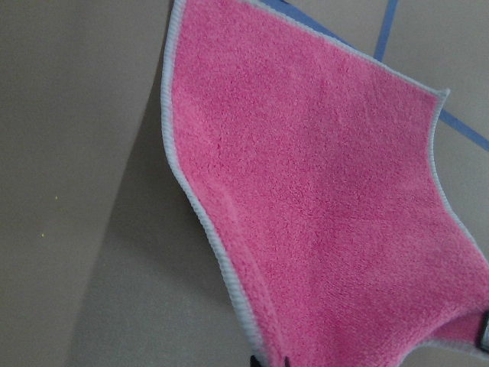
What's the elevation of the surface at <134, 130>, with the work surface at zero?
Approx. 0 cm.

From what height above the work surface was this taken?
Approx. 21 cm.

